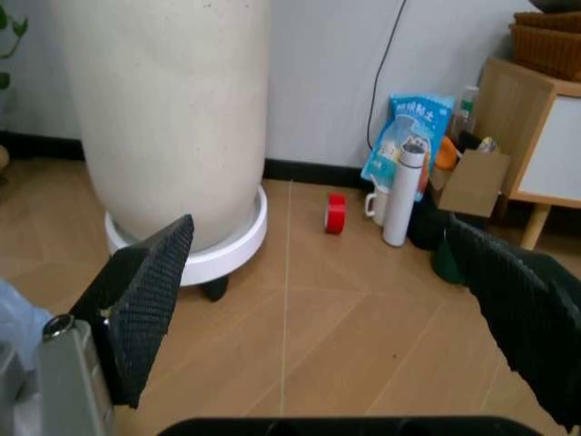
[request] What's the z-distance of the spot at <299, 286> from the camera?
A: 1494 mm
B: 743 mm
C: 3005 mm
[reply] B
[request] I'd like the distance from the camera to the spot at <413, 24>.
A: 1851 mm
B: 3793 mm
C: 904 mm
[reply] C
[request] Check whether the distance from the camera to the spot at <324, 58> exceeds 2000 mm.
A: Yes
B: No
[reply] B
[request] What's the camera depth reading for the spot at <16, 115>?
A: 1056 mm
B: 1569 mm
[reply] A
[request] What depth would a depth sensor at the camera report for the spot at <221, 350>?
A: 602 mm
B: 160 mm
C: 311 mm
[reply] A
[request] what is distance of the spot at <54, 111> to the camera
A: 1713 mm
B: 1045 mm
[reply] B
[request] What's the spatial distance between the spot at <69, 144> and the spot at <16, 115>?
A: 191 mm
B: 458 mm
C: 296 mm
[reply] A
